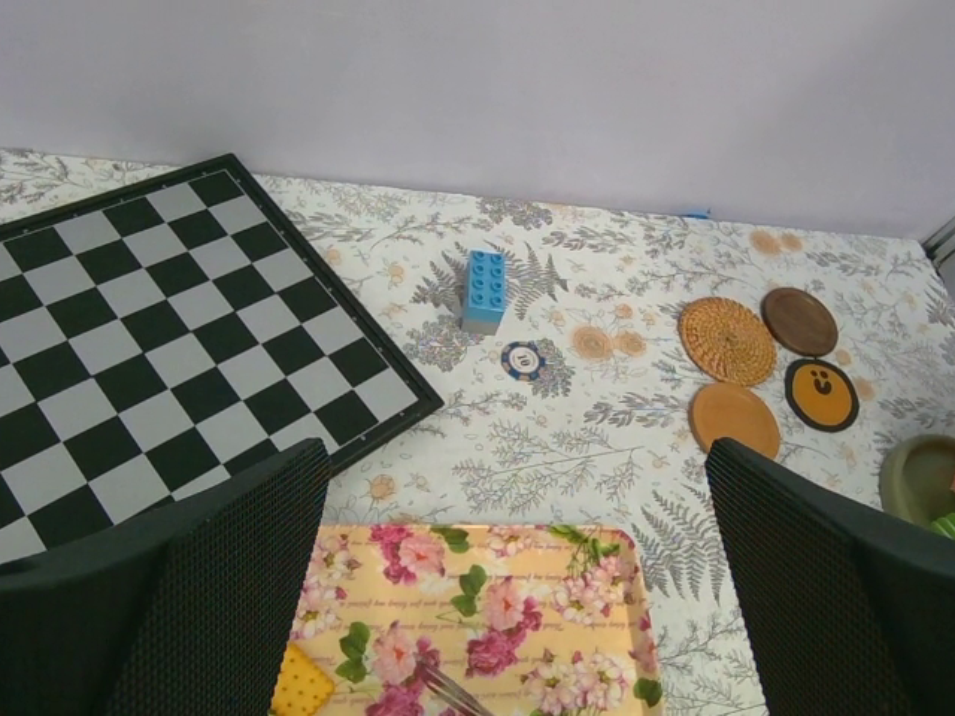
To crop the yellow square cracker out of this picture while leaving the poker chip seen at (520, 357) in, which edge, left or right, should the crop come from? Answer in JSON.
Answer:
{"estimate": "left"}
Which way, left or right, should the yellow square cracker be pushed, as seen from the camera, to bring it to the middle of the picture? Answer in JSON.
Answer:
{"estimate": "right"}
If the poker chip seen at (520, 357) were picked up and set down right beside the yellow square cracker, would it have moved mostly toward the camera or away from the camera? Answer in JSON.
Answer:
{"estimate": "toward the camera"}
Does the poker chip seen at (520, 357) fall short of being as far from the camera as the yellow square cracker? Answer in JSON.
Answer:
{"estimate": "no"}
In a per-half count of items, which half's total, right or left, does the chessboard seen at (138, 342) add to? Answer in JSON.
Answer:
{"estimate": "left"}
In a coordinate system for this image where y increases upward, would the poker chip seen at (520, 357) get a higher y value than the yellow square cracker? Answer in JSON.
Answer:
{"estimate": "yes"}
